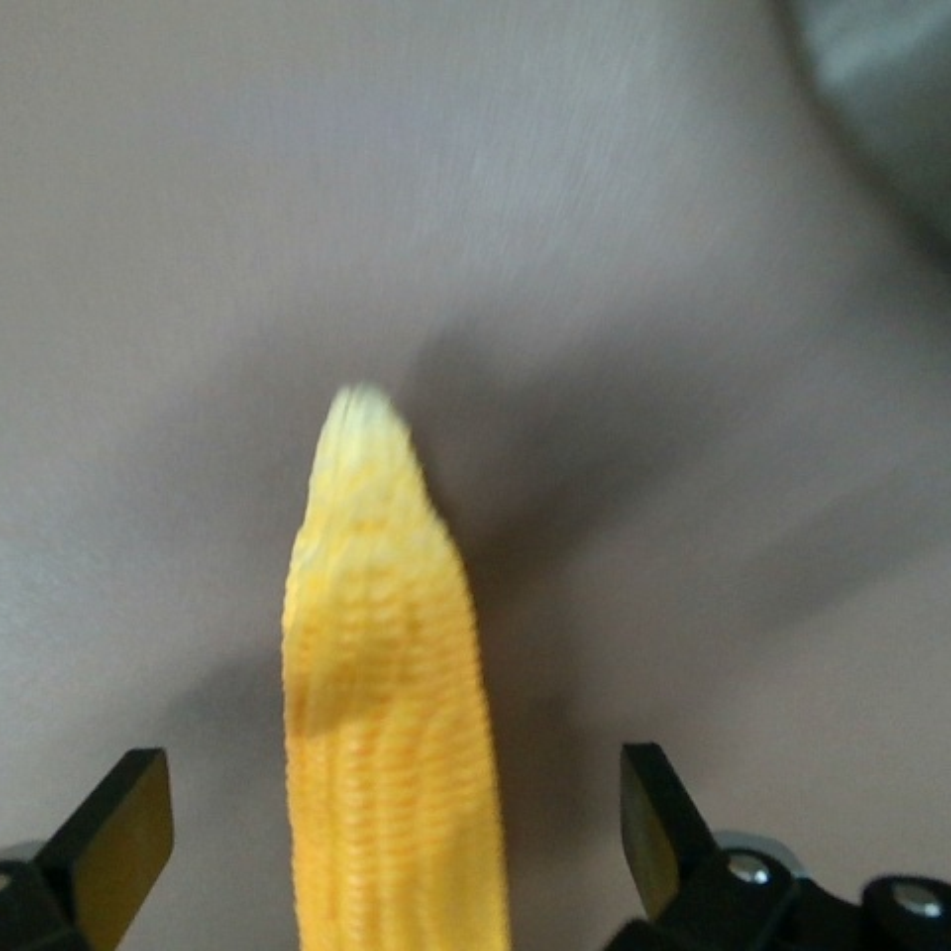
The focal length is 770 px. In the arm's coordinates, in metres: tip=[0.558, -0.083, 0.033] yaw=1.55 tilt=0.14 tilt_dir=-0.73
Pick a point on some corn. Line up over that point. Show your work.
Corn: at (389, 676)
Going straight down, the gripper lands at: (398, 754)
Error right in the picture ≈ -0.002 m
Error up in the picture ≈ 0.018 m
Picture right, in the arm's axes = (cos(yaw), sin(yaw)) = (cos(1.55), sin(1.55)) = (0.021, 1.000)
Picture up, in the arm's axes = (-sin(yaw), cos(yaw)) = (-1.000, 0.021)
Move = error right * picture right + error up * picture up = -0.002 * (0.021, 1.000) + 0.018 * (-1.000, 0.021) = (-0.018, -0.002) m
New position = tip + move = (0.558, -0.083) + (-0.018, -0.002) = (0.540, -0.085) m
Distance to move = sqrt((-0.018)^2 + (-0.002)^2) = 0.018 m
Lined up before the move (within 0.02 m)? 0.018 < 0.02, so yes
